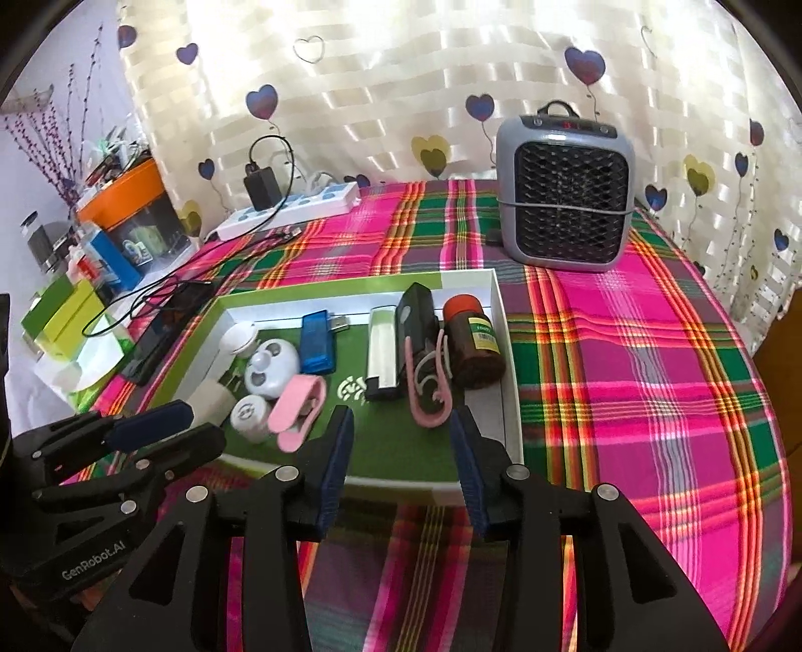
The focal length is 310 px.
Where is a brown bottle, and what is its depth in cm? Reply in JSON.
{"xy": [477, 360], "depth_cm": 15.8}
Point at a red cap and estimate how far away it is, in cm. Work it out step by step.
Position in the image: (457, 304)
Edge pixels: (443, 310), (479, 301)
Span in pixels = √((479 − 443)² + (310 − 301)²) = 37 px
Real span ≈ 2.4 cm
Distance from the camera = focal length × real span ÷ span in pixels = 310 × 2.4 ÷ 37 = 20.1 cm
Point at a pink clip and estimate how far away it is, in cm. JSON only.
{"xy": [305, 388], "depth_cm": 17.4}
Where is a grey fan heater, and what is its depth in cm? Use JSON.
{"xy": [566, 170], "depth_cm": 17.8}
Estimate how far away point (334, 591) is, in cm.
11.0
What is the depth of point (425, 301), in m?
0.20
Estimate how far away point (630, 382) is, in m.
0.15
